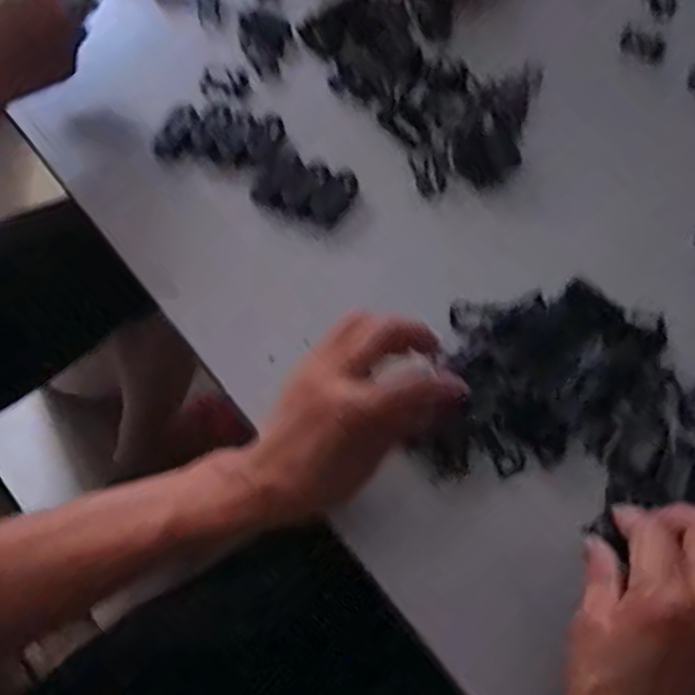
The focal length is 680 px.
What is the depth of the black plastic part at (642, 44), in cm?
62.0
